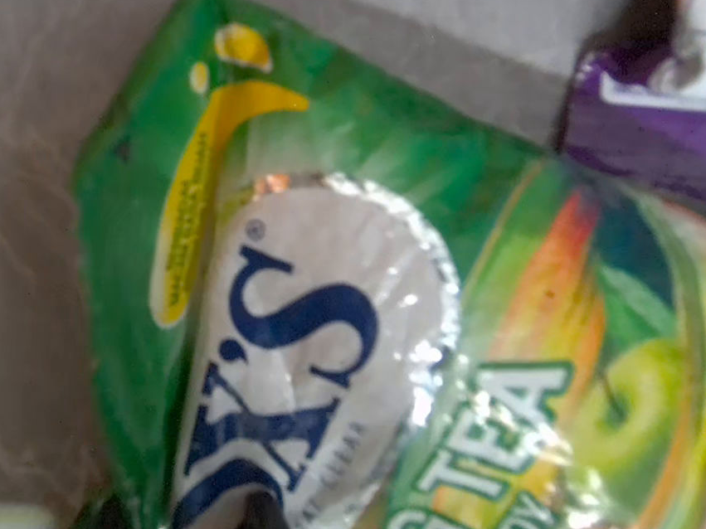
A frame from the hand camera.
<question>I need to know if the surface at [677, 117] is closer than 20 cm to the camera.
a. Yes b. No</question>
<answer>a.</answer>
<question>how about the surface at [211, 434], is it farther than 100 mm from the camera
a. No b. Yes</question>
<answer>a.</answer>
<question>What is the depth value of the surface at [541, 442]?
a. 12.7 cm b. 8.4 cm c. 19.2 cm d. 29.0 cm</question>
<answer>b.</answer>
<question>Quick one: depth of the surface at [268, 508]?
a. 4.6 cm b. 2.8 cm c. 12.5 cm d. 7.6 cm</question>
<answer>d.</answer>
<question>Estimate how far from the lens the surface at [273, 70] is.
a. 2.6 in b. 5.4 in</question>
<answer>a.</answer>
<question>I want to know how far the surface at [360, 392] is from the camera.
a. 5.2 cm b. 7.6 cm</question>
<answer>b.</answer>
